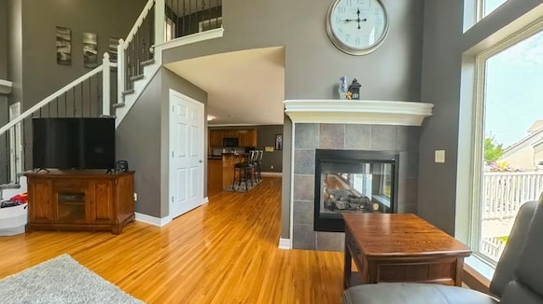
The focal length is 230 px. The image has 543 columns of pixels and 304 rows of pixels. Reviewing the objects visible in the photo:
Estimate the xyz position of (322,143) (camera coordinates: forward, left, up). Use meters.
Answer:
(2.49, -0.55, 0.10)

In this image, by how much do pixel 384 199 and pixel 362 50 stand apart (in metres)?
1.61

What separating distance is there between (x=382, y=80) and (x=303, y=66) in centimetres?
85

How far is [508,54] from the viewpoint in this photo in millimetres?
1648

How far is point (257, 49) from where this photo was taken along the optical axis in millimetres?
2687

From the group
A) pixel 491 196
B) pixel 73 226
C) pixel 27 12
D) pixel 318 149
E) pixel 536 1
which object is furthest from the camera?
pixel 27 12

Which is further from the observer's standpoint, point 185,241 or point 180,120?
point 180,120

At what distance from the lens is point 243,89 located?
164 inches

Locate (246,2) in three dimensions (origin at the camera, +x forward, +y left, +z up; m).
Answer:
(2.70, 0.28, 1.72)

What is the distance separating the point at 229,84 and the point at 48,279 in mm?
3157

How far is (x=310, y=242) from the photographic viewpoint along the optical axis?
2523 millimetres

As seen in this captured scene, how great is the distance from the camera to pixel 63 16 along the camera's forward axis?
4696mm

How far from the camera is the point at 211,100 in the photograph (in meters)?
5.14

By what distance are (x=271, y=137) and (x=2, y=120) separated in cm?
706

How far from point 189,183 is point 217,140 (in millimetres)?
5908

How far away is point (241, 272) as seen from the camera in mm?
2069

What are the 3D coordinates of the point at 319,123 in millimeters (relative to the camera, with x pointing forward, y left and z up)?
(2481, -518, 304)

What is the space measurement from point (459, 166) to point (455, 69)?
836mm

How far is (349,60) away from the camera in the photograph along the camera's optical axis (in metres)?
2.49

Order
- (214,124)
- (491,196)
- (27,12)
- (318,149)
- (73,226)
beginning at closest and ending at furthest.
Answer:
(491,196) → (318,149) → (73,226) → (27,12) → (214,124)

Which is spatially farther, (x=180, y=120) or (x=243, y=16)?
(x=180, y=120)

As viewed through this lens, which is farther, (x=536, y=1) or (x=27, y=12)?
(x=27, y=12)

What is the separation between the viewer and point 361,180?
254 centimetres
